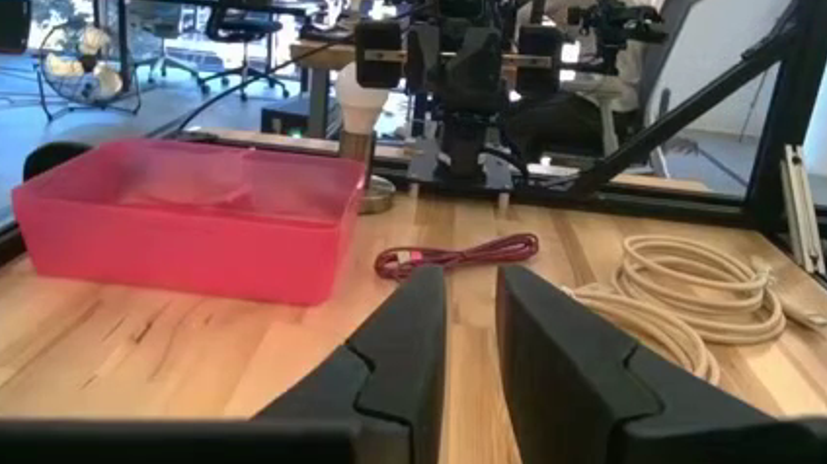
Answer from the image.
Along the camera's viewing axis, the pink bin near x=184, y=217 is 46 cm out.
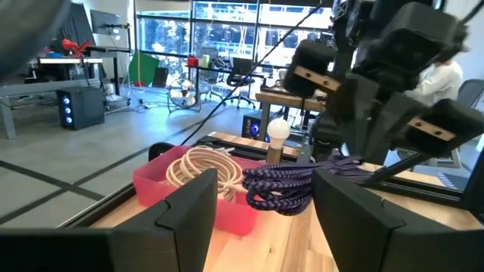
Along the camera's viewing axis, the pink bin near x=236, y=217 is 43 cm out.
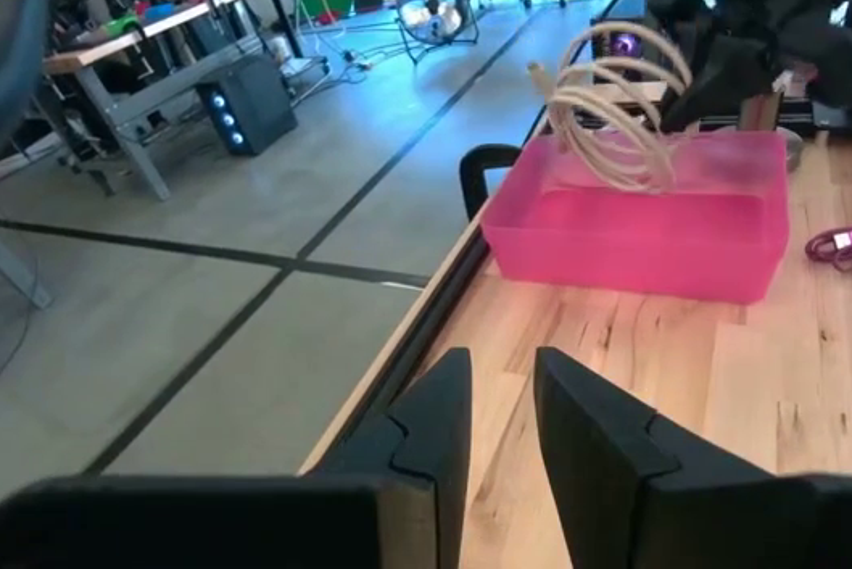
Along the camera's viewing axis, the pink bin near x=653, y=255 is 43 cm out.
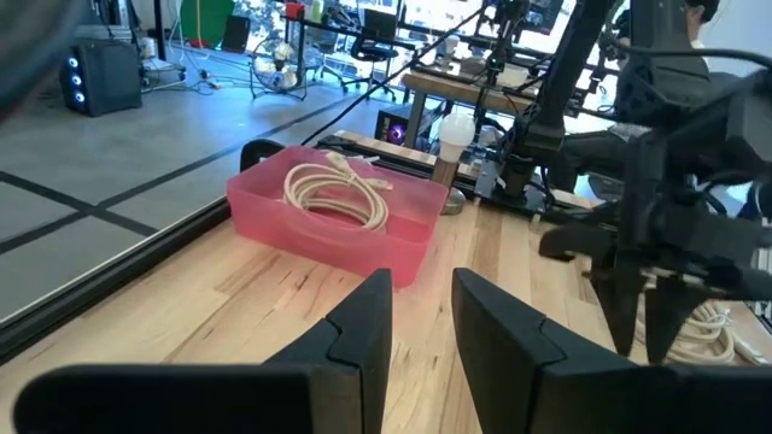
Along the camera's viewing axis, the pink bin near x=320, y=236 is 46 cm out.
